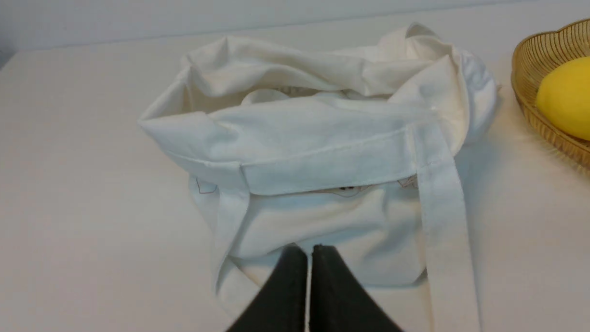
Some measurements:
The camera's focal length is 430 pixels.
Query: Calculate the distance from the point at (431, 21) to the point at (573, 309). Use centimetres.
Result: ~40 cm
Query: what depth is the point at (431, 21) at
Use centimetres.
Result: Roughly 55 cm.
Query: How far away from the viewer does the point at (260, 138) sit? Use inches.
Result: It's 10 in away.
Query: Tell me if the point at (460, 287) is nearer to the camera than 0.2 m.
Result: No
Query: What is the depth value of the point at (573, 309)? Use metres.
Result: Approximately 0.25 m.
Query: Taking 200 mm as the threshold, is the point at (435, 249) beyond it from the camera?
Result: Yes
